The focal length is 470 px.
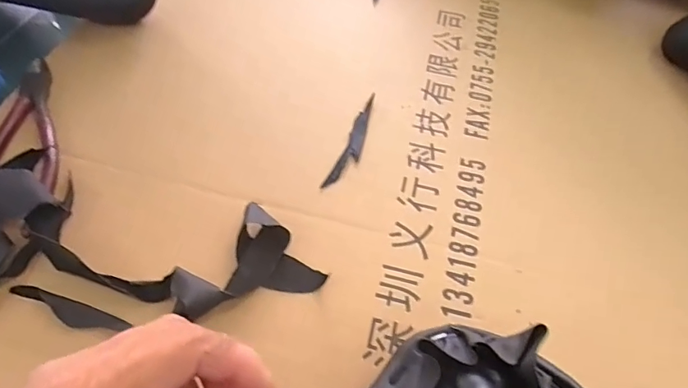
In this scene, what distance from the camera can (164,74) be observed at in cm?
41.5

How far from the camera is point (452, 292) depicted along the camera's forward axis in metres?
0.30

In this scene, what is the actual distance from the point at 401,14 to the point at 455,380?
376 mm

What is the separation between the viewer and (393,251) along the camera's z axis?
0.32m

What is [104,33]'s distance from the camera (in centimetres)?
43.6

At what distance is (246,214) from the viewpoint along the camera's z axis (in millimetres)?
309

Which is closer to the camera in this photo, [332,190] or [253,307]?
[253,307]

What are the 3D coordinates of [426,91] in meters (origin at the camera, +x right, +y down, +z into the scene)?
(0.072, -0.089, 0.410)

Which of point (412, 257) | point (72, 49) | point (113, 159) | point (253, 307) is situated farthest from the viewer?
point (72, 49)

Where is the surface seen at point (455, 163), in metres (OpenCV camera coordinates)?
(0.086, -0.024, 0.365)

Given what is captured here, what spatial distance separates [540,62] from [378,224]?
0.815ft

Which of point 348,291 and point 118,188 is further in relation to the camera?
point 118,188

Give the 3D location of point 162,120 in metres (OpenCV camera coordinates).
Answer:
(-0.150, -0.061, 0.387)

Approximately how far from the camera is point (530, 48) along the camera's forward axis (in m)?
0.46

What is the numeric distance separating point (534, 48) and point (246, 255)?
0.34 metres

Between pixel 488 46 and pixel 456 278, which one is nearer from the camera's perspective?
pixel 456 278

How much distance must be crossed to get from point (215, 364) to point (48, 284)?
17.8cm

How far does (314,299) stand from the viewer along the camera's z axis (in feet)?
0.96

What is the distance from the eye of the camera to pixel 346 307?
0.29 m

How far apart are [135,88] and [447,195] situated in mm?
275

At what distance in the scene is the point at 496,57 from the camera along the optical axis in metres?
0.45

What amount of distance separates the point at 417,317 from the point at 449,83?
0.22 meters

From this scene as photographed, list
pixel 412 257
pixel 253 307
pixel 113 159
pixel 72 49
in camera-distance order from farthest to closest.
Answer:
pixel 72 49, pixel 113 159, pixel 412 257, pixel 253 307
